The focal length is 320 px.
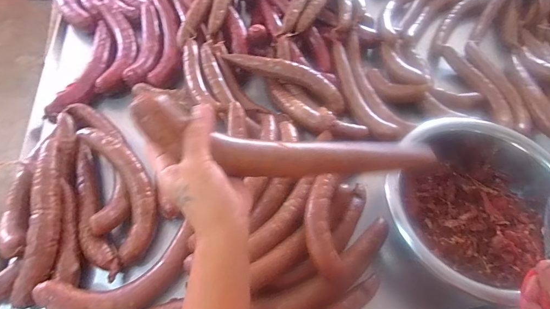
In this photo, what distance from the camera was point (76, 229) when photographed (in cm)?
53.8

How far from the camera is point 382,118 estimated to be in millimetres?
645

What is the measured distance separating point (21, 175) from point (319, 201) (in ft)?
1.652

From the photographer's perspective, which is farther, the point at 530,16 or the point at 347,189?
the point at 530,16

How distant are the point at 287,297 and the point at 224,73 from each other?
18.03 inches

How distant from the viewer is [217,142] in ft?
0.980

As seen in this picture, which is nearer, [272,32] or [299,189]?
[299,189]

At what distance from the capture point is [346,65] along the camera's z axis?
727 mm

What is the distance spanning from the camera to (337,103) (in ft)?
2.190

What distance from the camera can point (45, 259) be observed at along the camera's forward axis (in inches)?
19.44

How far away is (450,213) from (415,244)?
13.4 centimetres

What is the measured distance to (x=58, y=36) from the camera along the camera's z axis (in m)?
0.826

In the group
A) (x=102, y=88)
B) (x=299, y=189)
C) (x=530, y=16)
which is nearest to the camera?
(x=299, y=189)

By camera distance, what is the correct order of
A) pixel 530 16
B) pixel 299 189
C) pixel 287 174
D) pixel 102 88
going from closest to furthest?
pixel 287 174
pixel 299 189
pixel 102 88
pixel 530 16

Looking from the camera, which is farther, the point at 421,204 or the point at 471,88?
the point at 471,88

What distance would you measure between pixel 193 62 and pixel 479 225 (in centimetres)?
61.0

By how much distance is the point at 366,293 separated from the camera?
1.543 feet

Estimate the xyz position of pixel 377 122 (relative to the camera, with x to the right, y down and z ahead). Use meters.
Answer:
(0.203, -0.062, 0.622)

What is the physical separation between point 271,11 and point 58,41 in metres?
0.515

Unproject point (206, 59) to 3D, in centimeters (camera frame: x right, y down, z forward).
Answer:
(-13.9, -19.6, 68.9)

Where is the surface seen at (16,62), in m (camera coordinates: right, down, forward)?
(-1.495, -0.534, 2.037)

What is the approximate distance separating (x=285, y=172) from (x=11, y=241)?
437mm

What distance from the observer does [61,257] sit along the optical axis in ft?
1.657
